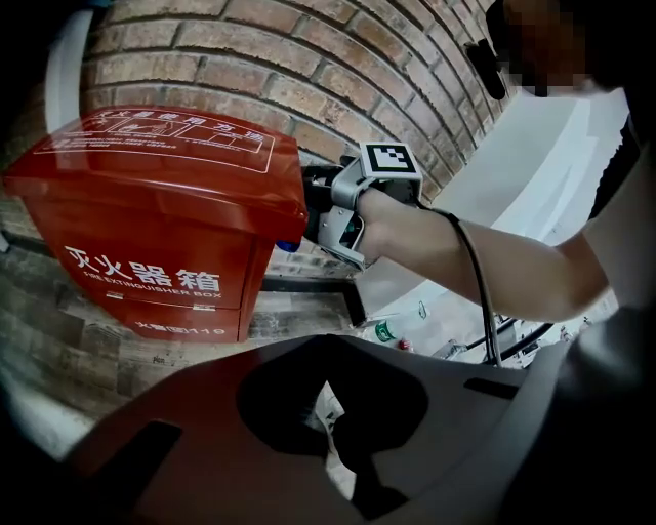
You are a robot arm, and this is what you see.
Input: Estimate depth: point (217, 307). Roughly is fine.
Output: 211 mm
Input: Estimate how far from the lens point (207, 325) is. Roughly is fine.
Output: 265 mm
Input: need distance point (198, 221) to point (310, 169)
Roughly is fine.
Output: 149 mm
